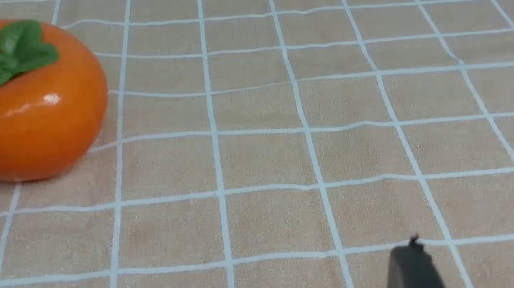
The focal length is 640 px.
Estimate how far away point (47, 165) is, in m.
0.29
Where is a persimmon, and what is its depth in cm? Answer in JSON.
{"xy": [9, 105], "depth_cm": 27.9}
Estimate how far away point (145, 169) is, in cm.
32.1
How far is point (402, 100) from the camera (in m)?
0.35
